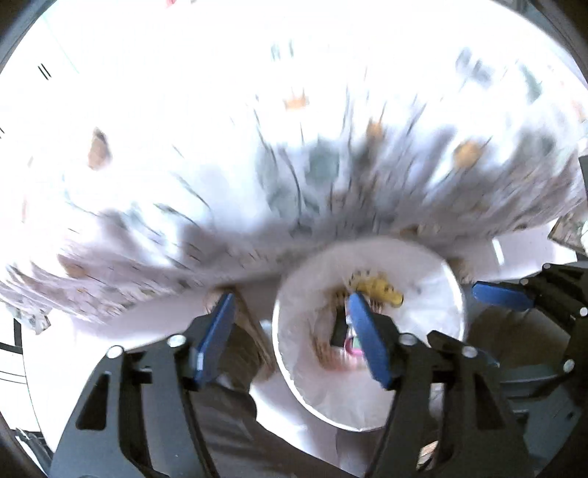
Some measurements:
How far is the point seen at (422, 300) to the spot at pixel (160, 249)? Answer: 35.0 centimetres
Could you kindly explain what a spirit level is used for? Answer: A spirit level is used to check whether a surface is perfectly horizontal or vertical.
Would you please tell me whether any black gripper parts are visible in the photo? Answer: Yes, black gripper parts can be seen along the bottom and right side.
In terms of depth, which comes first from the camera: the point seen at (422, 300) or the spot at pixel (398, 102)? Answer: The spot at pixel (398, 102)
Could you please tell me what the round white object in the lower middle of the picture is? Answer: It is a round white container with an open top and a few small items inside.
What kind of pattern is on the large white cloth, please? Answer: A floral and leafy print
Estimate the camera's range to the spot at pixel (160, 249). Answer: 13.0 centimetres
